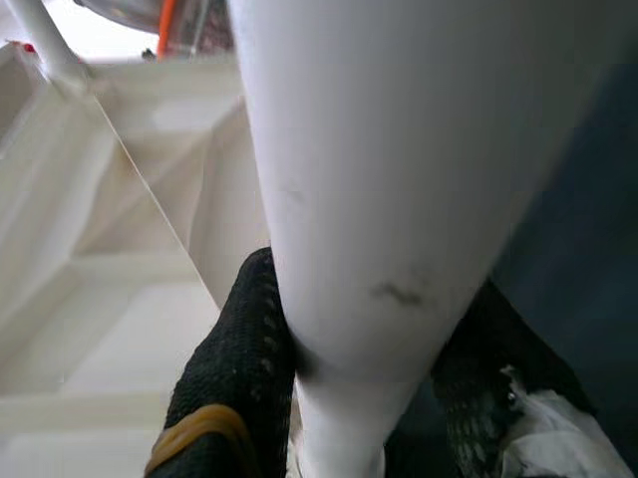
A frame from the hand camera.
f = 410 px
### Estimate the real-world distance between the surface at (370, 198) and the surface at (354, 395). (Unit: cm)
4.0cm.

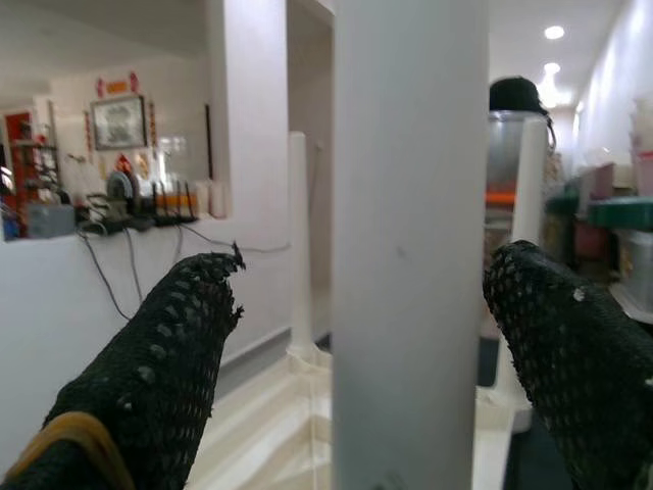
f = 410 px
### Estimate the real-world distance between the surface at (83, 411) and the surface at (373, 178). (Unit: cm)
6.5cm.

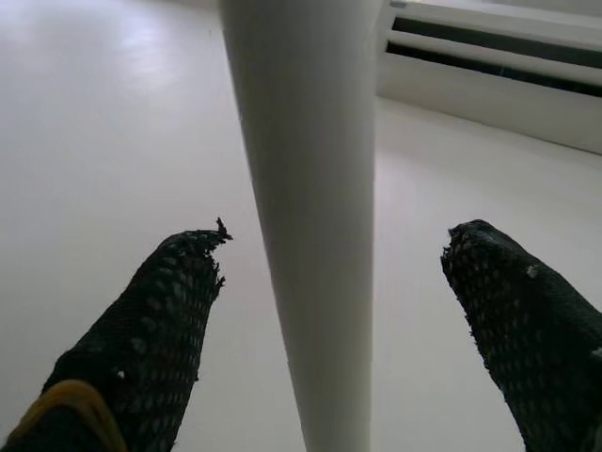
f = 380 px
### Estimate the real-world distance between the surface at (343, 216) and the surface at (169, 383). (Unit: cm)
4.4cm.

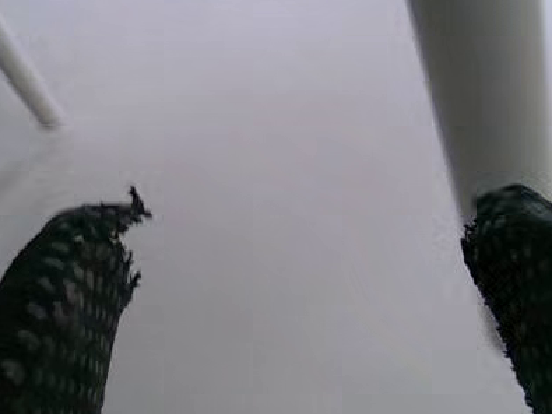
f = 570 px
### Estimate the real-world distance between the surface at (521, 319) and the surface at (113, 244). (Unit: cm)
6.3cm.

